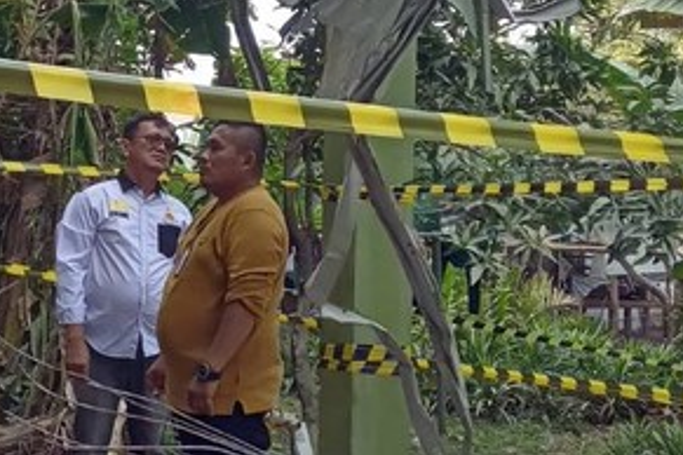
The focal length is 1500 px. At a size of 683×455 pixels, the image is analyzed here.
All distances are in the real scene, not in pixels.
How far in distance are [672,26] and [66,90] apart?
15.2 metres

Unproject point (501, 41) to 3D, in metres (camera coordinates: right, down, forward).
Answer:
(1.11, -1.31, 10.65)

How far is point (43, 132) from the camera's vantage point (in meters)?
7.85

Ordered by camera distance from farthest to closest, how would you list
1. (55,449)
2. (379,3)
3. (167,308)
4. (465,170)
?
(465,170) → (55,449) → (167,308) → (379,3)

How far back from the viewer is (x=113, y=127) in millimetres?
7939

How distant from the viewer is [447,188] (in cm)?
594

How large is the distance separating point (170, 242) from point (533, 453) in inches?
192

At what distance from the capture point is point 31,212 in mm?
7799

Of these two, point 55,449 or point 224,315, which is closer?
point 224,315

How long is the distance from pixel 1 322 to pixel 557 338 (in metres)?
3.86

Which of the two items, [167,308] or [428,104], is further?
[428,104]

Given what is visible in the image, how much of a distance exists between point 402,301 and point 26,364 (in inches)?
109

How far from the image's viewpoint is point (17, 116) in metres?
7.93

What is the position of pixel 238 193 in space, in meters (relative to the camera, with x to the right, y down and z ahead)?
(-0.34, -0.11, 4.88)

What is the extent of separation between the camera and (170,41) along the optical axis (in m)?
9.25

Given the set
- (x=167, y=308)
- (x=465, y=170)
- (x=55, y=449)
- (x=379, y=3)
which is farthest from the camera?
(x=465, y=170)

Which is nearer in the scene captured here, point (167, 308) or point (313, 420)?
point (167, 308)

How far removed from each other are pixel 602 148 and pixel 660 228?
20.1 ft

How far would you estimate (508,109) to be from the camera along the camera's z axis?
1026 centimetres

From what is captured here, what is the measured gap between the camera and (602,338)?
1124cm

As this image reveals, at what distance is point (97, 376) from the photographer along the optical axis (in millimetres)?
5170

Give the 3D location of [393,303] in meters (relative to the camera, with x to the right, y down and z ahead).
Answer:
(0.20, 0.29, 5.78)

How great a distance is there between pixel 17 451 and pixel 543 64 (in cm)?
484
